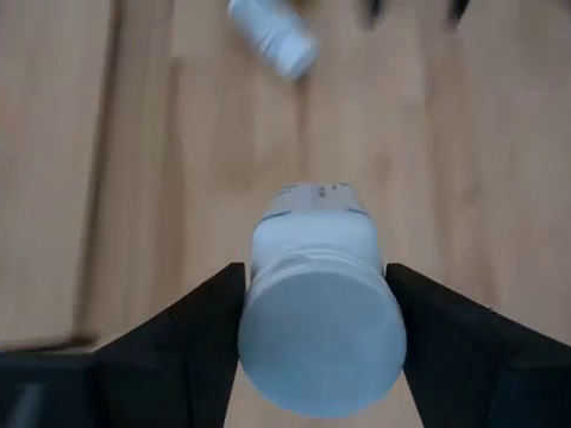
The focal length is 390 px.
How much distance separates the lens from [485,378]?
0.062 meters

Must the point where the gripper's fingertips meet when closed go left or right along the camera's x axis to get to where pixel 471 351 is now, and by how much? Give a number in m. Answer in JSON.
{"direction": "right", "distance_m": 0.022}

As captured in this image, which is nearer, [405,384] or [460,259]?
[405,384]

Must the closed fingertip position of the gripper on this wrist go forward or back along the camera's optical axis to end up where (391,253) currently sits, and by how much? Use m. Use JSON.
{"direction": "forward", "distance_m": 0.260}

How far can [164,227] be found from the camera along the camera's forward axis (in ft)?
1.198

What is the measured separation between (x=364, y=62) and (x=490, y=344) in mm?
410

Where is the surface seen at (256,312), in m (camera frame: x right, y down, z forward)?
(-0.006, 0.021, 0.083)

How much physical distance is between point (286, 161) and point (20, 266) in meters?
0.248

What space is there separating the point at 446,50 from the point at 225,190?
29.5 cm

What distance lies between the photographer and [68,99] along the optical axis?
34.7 centimetres

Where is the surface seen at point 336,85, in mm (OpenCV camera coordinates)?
(54, -138, 414)

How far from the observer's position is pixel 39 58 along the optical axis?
1.170ft

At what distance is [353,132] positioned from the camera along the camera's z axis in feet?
1.314

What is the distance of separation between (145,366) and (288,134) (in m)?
0.363

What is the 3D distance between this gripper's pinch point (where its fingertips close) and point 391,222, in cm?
28.4

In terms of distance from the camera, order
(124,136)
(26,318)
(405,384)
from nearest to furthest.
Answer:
(26,318)
(405,384)
(124,136)

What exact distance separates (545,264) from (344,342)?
379 mm

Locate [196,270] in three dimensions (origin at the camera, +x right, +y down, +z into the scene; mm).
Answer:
(-82, 52, 356)

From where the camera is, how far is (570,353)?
0.061 meters

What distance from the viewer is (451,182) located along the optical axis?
0.391m

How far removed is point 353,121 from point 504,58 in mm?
197

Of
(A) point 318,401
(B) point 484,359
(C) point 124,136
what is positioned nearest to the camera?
(B) point 484,359

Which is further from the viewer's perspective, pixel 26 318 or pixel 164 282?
pixel 164 282

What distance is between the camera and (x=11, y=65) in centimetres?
35.3

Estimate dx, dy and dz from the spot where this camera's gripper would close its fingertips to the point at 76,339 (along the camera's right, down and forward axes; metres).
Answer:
(-0.176, 0.080, 0.193)

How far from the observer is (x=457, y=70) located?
42.7 centimetres

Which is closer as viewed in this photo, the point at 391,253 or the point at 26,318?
the point at 26,318
